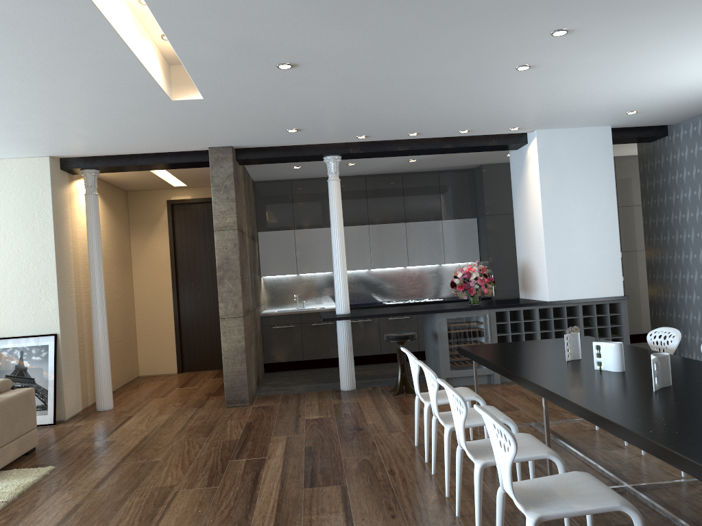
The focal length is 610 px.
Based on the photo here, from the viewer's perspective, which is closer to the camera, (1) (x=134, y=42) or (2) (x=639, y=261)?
(1) (x=134, y=42)

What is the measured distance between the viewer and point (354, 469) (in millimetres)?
4478

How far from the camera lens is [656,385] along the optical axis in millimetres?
3170

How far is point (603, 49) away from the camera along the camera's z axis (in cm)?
458

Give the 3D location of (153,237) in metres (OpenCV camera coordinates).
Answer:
(-3.18, -0.41, 9.81)

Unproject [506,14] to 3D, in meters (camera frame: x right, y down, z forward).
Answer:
(0.98, -1.56, 3.81)

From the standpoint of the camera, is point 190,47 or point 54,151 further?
point 54,151

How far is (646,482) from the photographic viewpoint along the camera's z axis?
3840 millimetres

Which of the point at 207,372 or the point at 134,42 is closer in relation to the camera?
the point at 134,42

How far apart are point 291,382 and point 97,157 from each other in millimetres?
3783

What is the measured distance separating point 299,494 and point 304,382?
13.7 ft

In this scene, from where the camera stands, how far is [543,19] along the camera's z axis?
154 inches

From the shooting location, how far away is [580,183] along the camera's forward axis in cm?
730

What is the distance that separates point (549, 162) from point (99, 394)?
238 inches

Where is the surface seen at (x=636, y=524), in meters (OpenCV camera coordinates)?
(1.13, 1.04, 2.41)

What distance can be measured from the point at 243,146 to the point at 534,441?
194 inches

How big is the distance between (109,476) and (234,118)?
3.32 metres

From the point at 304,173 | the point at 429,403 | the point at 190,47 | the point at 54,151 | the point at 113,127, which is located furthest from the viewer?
the point at 304,173

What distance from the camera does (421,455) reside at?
15.4 ft

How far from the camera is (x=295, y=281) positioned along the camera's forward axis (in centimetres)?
1008

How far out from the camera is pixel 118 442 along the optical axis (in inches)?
226

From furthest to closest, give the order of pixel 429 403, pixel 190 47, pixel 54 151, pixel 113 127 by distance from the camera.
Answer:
pixel 54 151 → pixel 113 127 → pixel 429 403 → pixel 190 47

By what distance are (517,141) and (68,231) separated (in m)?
5.57
